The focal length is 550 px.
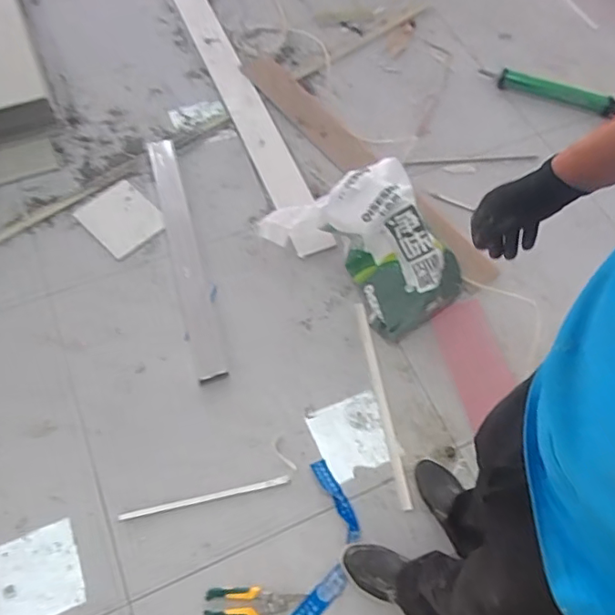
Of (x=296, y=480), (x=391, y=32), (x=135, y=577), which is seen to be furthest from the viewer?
(x=391, y=32)

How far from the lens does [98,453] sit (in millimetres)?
1088

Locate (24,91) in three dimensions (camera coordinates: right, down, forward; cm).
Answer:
(-59.4, -45.3, 118.3)

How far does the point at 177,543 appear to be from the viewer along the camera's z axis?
1035mm

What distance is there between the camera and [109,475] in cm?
107.0

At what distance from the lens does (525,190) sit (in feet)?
1.868

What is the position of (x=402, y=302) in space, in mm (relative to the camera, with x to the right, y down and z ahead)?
(213, -12, 1233)

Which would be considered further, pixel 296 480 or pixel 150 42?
pixel 150 42

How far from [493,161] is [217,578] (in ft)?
3.732

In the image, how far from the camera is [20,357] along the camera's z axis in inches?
44.56

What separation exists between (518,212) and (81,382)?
0.929 metres

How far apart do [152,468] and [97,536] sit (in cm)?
14.9

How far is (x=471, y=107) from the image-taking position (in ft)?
4.668

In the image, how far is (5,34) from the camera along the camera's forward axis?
1.159 m

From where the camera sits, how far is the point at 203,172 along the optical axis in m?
1.310

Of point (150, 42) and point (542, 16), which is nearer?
point (150, 42)

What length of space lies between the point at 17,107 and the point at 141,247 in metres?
0.364

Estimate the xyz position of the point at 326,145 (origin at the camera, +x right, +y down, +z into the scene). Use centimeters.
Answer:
(4.8, -40.0, 136.8)

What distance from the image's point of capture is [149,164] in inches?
50.24

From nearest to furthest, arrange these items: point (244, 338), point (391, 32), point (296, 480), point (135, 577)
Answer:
1. point (135, 577)
2. point (296, 480)
3. point (244, 338)
4. point (391, 32)

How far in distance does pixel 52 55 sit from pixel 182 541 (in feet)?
3.448

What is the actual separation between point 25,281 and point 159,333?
292 mm
